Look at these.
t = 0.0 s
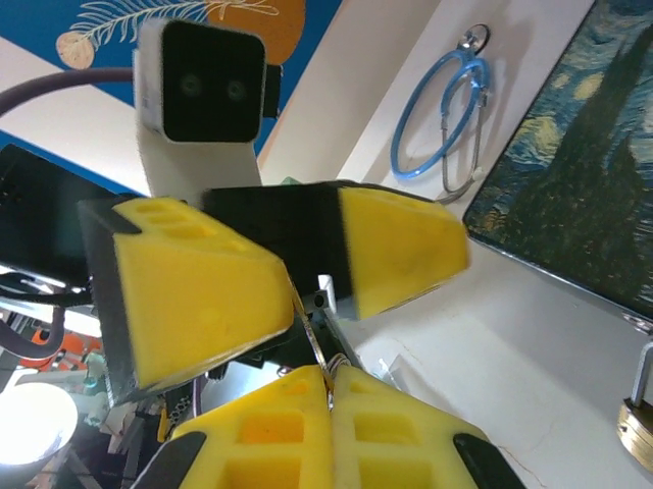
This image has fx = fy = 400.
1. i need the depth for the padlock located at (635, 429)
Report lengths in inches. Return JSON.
{"answer_in": 7.4}
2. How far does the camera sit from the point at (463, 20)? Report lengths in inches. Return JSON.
{"answer_in": 21.7}
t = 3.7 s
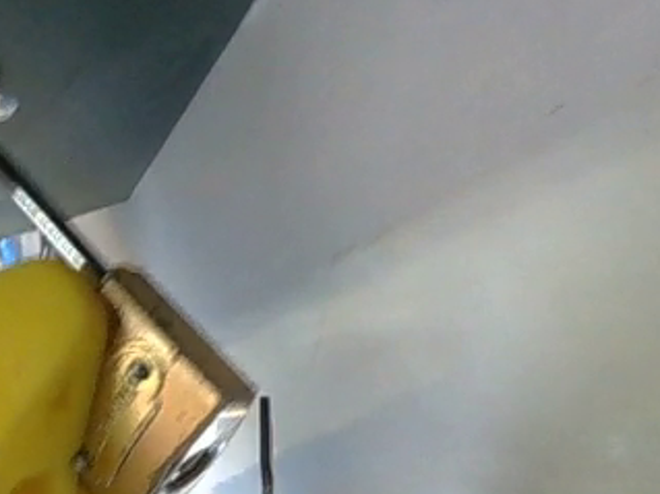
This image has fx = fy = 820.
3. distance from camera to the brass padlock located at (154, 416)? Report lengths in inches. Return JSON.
{"answer_in": 4.2}
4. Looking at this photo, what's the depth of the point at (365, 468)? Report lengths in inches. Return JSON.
{"answer_in": 6.8}
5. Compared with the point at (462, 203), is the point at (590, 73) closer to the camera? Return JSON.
{"answer": true}
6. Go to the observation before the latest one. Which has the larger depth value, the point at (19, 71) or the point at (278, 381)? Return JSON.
{"answer": "point at (19, 71)"}
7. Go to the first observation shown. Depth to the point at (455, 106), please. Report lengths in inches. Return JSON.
{"answer_in": 18.4}
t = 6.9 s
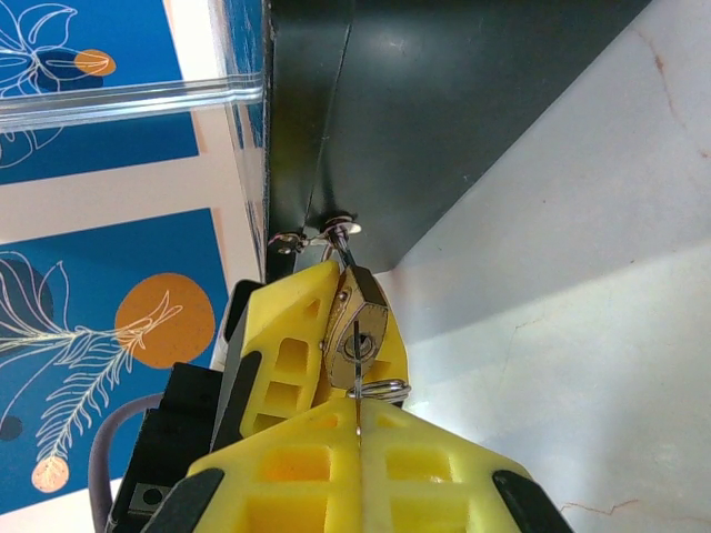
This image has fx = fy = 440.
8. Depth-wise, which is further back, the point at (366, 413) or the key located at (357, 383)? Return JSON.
{"answer": "key located at (357, 383)"}
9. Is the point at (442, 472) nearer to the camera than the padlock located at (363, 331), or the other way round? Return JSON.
{"answer": "point at (442, 472)"}
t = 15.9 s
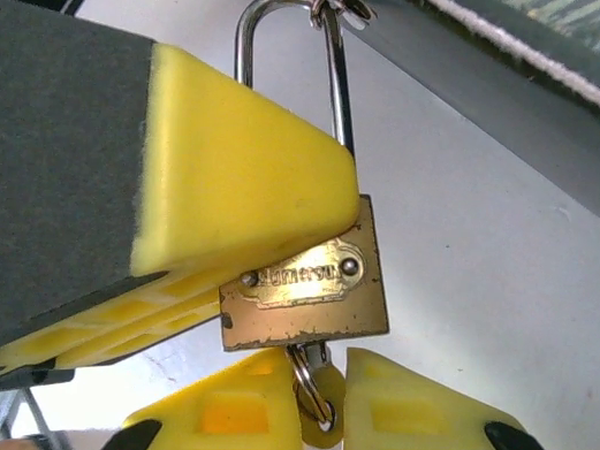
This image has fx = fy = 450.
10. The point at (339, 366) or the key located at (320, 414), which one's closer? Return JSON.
{"answer": "key located at (320, 414)"}
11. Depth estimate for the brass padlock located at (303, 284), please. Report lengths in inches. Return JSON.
{"answer_in": 3.1}
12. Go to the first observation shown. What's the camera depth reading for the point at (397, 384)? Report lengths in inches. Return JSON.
{"answer_in": 14.4}
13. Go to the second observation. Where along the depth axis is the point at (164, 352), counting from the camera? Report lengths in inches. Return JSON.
{"answer_in": 4.1}
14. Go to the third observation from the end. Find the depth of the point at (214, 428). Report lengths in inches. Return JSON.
{"answer_in": 4.2}
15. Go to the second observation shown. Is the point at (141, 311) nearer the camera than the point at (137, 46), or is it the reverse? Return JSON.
{"answer": "point at (141, 311)"}
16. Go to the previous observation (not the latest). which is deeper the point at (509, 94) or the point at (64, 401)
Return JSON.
{"answer": "point at (64, 401)"}
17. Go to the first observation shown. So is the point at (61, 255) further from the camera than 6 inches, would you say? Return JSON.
{"answer": true}
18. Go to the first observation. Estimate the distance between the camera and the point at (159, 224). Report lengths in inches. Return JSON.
{"answer_in": 3.8}
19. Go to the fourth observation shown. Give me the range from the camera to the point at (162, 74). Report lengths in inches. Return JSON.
{"answer_in": 2.6}
